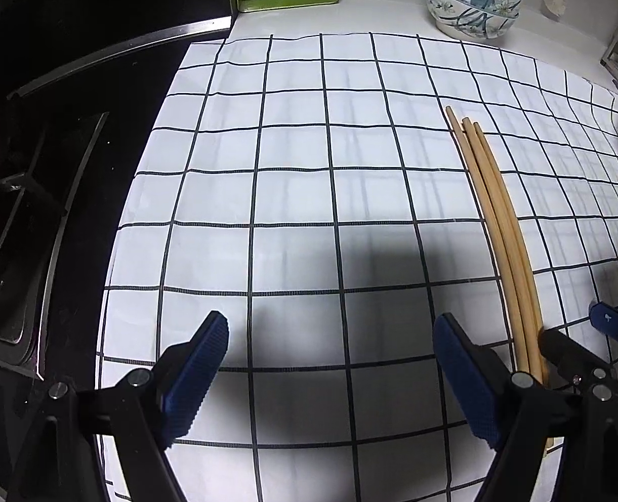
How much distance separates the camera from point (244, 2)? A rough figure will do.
About 29 cm.

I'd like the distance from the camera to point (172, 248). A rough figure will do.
It's about 16 cm away.

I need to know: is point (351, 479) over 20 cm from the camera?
No

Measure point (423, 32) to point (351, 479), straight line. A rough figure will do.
It comes to 41 cm.

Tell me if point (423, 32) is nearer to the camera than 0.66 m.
Yes

